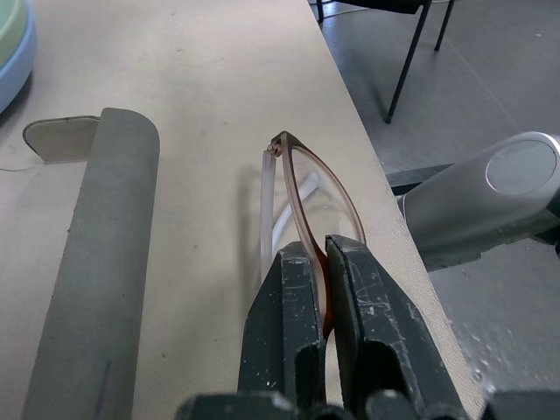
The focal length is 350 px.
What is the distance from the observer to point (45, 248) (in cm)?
12.8

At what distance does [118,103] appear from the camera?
0.168m

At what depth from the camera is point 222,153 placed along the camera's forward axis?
150 mm

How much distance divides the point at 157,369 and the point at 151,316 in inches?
0.67

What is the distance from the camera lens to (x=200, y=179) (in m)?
0.143

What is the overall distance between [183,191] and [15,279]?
0.066 metres

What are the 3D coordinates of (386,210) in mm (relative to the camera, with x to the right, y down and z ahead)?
(41, -1, 135)

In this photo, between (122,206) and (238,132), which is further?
(238,132)

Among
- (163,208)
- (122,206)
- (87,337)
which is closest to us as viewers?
(87,337)

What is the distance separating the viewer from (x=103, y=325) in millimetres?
92

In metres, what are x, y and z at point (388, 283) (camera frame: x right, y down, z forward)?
(0.023, 0.015, 0.074)

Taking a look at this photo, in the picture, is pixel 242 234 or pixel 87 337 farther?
pixel 242 234

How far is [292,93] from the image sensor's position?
171 mm

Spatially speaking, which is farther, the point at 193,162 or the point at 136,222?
the point at 193,162

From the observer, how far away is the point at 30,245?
0.421ft

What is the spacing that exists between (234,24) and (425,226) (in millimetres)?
285

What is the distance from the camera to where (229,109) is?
165 millimetres

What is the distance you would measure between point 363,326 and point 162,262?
3.31 inches

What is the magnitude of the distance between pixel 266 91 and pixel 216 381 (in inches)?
5.16

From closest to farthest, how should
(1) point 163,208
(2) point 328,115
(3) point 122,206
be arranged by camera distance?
(3) point 122,206 < (1) point 163,208 < (2) point 328,115

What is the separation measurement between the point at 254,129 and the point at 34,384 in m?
0.120

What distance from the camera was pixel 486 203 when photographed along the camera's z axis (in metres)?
0.312

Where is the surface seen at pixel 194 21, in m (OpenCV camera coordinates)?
(-0.052, -0.115, 0.204)
